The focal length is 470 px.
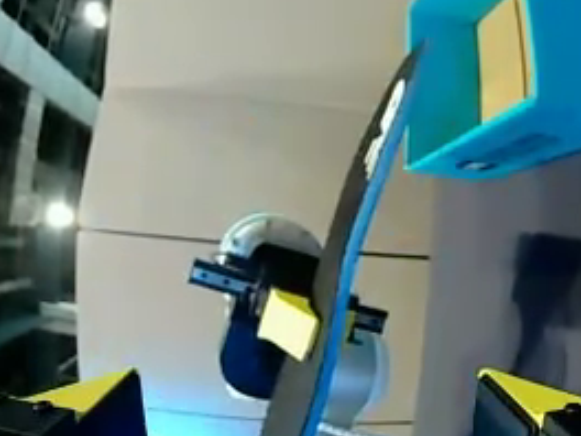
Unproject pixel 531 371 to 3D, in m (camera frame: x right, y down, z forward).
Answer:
(0.318, 0.206, 0.533)

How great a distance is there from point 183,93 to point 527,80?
1633 millimetres

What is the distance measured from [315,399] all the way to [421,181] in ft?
6.252

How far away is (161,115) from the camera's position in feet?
6.365

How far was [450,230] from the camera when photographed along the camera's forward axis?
2.812ft

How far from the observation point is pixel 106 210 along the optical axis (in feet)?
6.164

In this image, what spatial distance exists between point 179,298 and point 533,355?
1.590 metres

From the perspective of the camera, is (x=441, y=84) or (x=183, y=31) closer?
(x=441, y=84)

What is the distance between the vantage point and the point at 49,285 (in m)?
5.374

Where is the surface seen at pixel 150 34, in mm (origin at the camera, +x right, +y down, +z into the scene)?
(-628, -812, 1881)

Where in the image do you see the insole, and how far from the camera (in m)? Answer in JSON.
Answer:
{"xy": [335, 307], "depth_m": 0.183}

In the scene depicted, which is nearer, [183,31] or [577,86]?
[577,86]

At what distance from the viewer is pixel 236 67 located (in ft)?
6.357

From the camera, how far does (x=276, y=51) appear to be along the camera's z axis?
192.6cm

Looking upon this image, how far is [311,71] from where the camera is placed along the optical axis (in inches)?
76.95

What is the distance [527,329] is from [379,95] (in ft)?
5.224

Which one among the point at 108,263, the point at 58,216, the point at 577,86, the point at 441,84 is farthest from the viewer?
the point at 58,216

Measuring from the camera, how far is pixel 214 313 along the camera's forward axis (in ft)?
6.300
